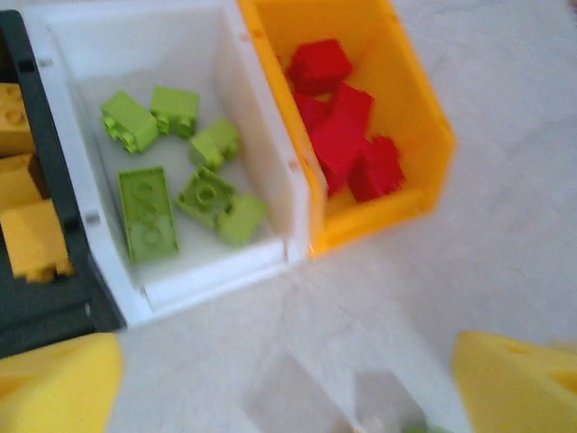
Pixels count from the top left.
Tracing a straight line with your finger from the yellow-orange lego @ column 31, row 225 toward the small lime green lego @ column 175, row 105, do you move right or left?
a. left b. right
b
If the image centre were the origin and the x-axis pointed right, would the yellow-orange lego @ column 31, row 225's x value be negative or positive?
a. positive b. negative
b
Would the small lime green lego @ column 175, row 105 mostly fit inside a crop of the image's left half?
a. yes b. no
a
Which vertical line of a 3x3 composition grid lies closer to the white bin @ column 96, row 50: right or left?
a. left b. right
a
